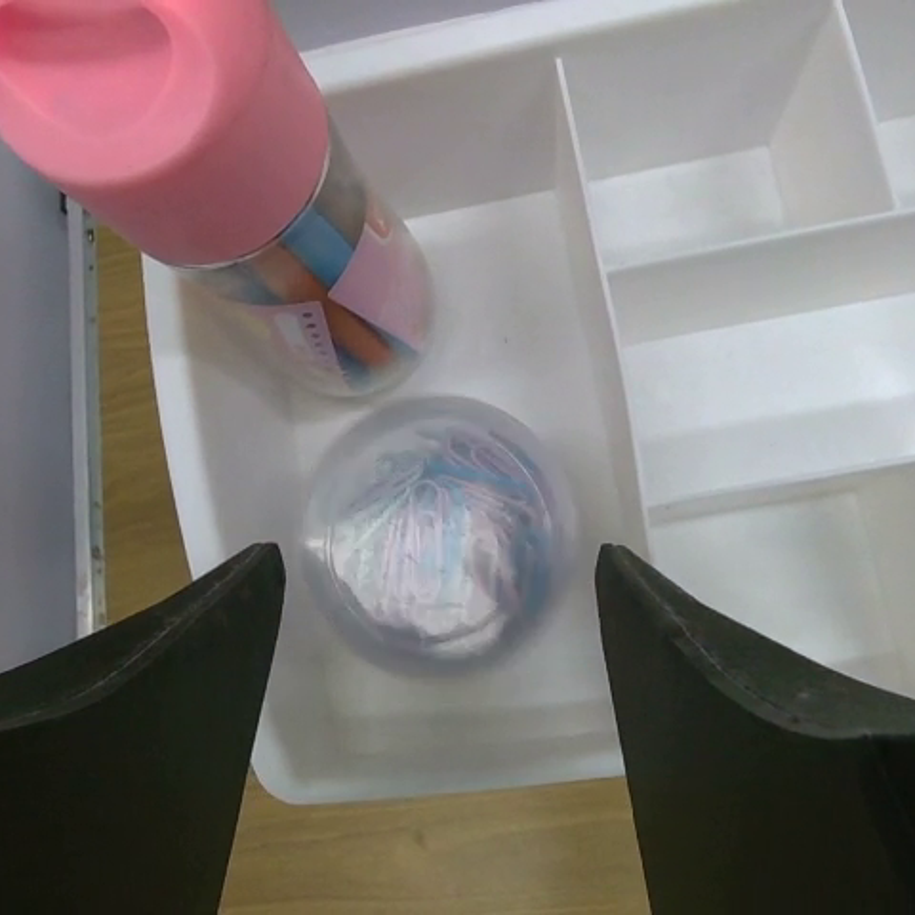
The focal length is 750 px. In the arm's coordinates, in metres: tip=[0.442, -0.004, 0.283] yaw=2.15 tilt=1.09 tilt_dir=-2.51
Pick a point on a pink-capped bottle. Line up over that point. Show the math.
Pink-capped bottle: pixel (220, 172)
Spot straight below the gripper: (450, 567)
Error right in the picture ≈ -0.022 m
Error up in the picture ≈ 0.050 m
Picture right, in the arm's axes = (cos(yaw), sin(yaw)) = (cos(2.15), sin(2.15)) = (-0.547, 0.837)
Picture up, in the arm's axes = (-sin(yaw), cos(yaw)) = (-0.837, -0.547)
Move = error right × picture right + error up × picture up = -0.022 × (-0.547, 0.837) + 0.050 × (-0.837, -0.547) = (-0.030, -0.046) m
New position = tip + move = (0.442, -0.004) + (-0.030, -0.046) = (0.412, -0.050) m
Length of the move = √((-0.030)² + (-0.046)²) = 0.055 m
Lined up already (within 0.02 m)? 0.055 ≥ 0.02, so no
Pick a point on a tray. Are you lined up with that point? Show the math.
Tray: pixel (771, 250)
Spot straight below the gripper: (450, 567)
Error right in the picture ≈ 0.072 m
Error up in the picture ≈ 0.066 m
Picture right, in the arm's axes = (cos(yaw), sin(yaw)) = (cos(2.15), sin(2.15)) = (-0.547, 0.837)
Picture up, in the arm's axes = (-sin(yaw), cos(yaw)) = (-0.837, -0.547)
Move = error right × picture right + error up × picture up = 0.072 × (-0.547, 0.837) + 0.066 × (-0.837, -0.547) = (-0.095, 0.024) m
New position = tip + move = (0.442, -0.004) + (-0.095, 0.024) = (0.347, 0.020) m
Length of the move = √((-0.095)² + 0.024²) = 0.098 m
Lined up (within 0.02 m)? 0.098 ≥ 0.02, so no
